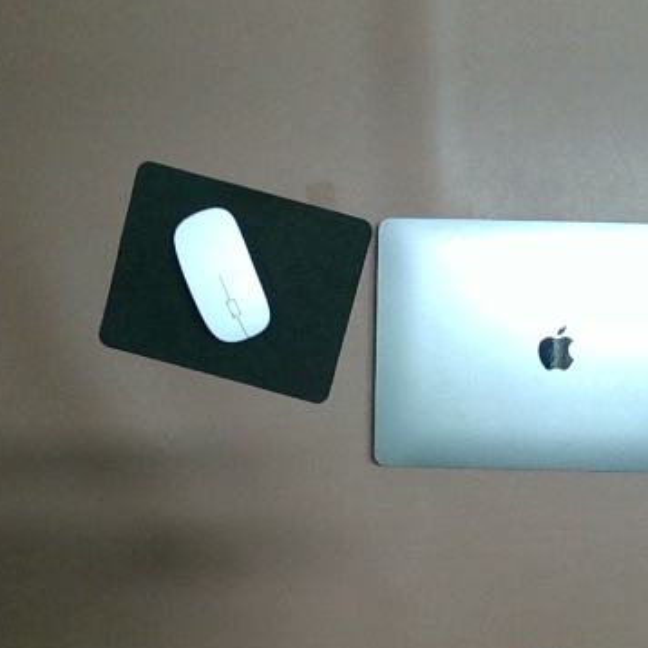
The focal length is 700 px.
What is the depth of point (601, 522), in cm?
62.0
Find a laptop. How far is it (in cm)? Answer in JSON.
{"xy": [542, 344], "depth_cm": 59.6}
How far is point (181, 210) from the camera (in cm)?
59.8
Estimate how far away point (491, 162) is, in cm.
58.6
